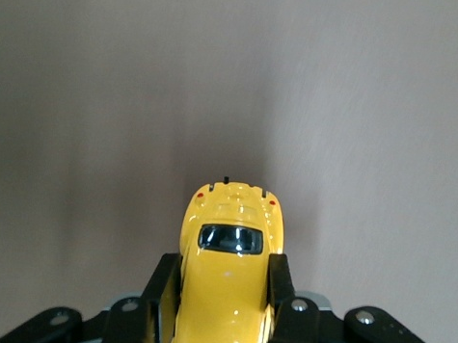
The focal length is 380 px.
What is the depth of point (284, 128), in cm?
19.4
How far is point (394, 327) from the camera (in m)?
0.10
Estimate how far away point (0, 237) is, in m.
0.19
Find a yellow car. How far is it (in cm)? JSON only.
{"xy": [231, 227], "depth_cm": 14.4}
